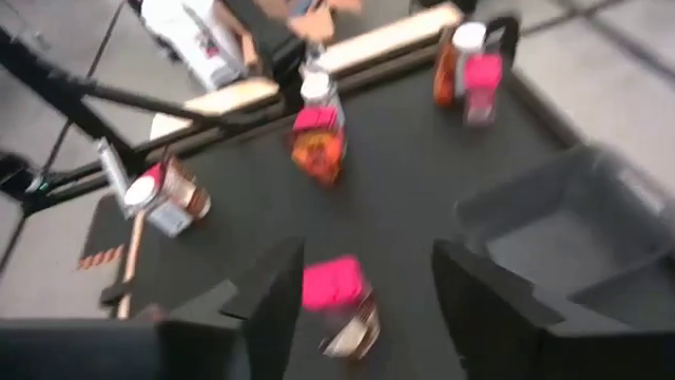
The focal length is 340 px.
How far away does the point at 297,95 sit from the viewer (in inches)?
25.74

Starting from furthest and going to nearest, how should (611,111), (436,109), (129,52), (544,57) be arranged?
(129,52) > (544,57) > (611,111) > (436,109)

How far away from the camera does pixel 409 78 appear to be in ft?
2.189

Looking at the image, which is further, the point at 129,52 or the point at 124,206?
the point at 129,52

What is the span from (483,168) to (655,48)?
6.089 feet

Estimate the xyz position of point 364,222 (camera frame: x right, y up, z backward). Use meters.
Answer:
(0.039, -0.045, -0.512)

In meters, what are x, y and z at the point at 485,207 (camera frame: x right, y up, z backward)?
(0.182, -0.019, -0.424)

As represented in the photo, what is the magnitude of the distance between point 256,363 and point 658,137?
6.141 feet

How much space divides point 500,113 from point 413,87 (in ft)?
0.548

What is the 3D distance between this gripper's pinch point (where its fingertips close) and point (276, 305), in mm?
44

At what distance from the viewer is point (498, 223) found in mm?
452

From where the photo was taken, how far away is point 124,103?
0.596 meters

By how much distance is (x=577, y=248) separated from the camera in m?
0.411

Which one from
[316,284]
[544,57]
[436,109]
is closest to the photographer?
[316,284]

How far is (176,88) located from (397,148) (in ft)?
7.296

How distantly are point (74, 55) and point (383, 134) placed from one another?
11.393ft

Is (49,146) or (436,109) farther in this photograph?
(49,146)

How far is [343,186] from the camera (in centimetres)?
56.0

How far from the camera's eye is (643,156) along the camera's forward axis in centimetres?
134.2

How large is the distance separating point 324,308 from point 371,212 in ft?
0.598

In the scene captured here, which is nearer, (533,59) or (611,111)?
(611,111)

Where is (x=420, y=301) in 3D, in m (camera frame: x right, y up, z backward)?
(0.102, -0.136, -0.426)

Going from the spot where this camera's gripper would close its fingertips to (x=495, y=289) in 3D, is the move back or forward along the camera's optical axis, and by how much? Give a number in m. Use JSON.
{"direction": "back", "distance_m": 0.036}

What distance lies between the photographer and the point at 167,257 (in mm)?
573

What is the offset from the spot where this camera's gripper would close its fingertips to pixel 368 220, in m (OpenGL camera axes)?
(0.035, -0.024, -0.402)

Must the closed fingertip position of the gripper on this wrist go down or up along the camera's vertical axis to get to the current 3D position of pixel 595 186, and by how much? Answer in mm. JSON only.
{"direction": "up", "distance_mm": 25}

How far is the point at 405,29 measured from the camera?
0.760 m
